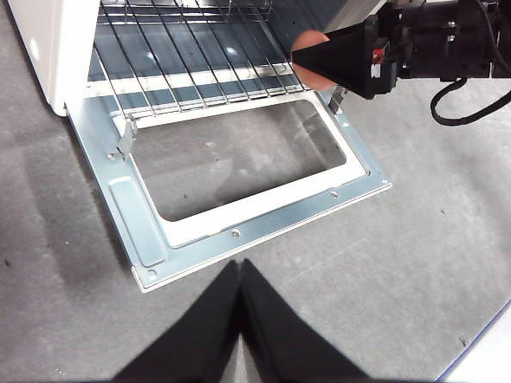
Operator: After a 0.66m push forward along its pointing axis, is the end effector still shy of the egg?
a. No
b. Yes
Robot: a.
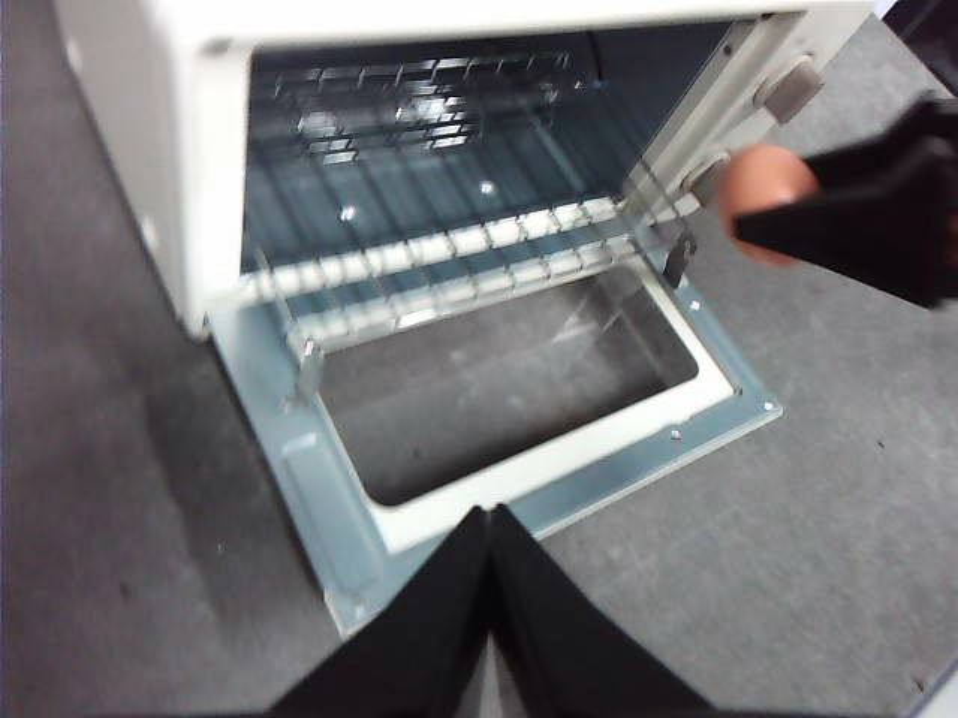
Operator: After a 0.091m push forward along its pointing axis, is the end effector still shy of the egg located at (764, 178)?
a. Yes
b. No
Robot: a.
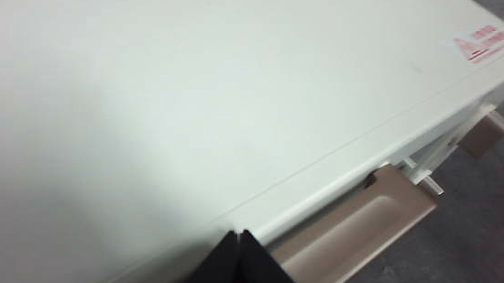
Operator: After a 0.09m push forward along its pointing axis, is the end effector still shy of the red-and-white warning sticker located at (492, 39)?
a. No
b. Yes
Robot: b.
